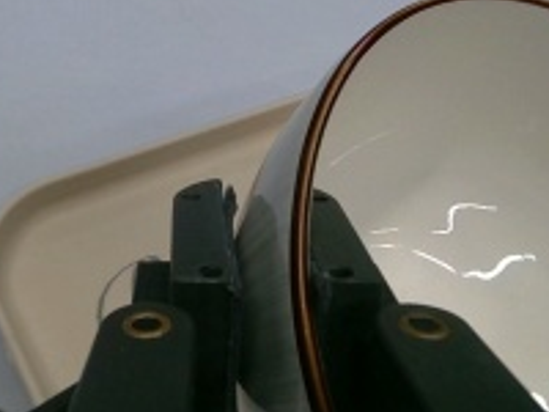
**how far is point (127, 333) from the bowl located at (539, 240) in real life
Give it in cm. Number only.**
10.4

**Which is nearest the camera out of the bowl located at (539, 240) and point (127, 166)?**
bowl located at (539, 240)

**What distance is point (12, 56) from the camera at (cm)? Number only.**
24.1

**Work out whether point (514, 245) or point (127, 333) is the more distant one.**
point (514, 245)

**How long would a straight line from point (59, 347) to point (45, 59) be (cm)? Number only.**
13.1

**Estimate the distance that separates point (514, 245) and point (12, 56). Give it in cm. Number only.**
20.6

